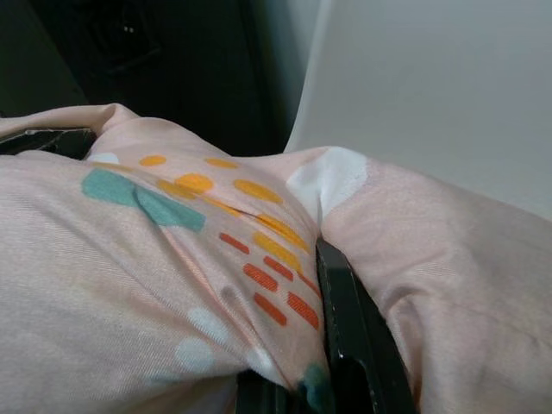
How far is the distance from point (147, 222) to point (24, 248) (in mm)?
22

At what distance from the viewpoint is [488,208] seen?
0.097 m

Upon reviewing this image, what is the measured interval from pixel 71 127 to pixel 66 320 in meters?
0.101

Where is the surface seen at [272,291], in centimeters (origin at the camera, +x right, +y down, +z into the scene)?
(-0.1, 1.7, 7.0)

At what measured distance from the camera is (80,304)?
0.060m

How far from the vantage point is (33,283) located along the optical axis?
6.1cm

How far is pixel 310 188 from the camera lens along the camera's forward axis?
125mm

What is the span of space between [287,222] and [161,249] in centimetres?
3.9

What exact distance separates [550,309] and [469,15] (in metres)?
0.297

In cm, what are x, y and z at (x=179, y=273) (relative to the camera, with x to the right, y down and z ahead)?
(-1.8, 1.3, 6.4)

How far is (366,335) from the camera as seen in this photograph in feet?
0.215

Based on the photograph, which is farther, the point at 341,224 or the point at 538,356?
the point at 341,224

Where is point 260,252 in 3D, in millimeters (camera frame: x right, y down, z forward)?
(-3, 11, 78)

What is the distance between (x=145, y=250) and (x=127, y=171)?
3.8 cm

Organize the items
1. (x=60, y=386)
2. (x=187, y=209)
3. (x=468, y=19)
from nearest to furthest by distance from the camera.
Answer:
(x=60, y=386) < (x=187, y=209) < (x=468, y=19)

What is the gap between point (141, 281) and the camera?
6.3 centimetres

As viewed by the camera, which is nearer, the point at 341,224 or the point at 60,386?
the point at 60,386

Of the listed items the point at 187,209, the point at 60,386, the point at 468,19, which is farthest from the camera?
the point at 468,19

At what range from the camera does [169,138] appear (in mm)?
138

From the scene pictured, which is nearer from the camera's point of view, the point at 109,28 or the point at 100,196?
the point at 100,196

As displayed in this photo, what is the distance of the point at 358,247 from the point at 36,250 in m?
0.075

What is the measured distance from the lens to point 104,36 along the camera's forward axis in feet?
1.270

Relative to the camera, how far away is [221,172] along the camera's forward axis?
0.369ft
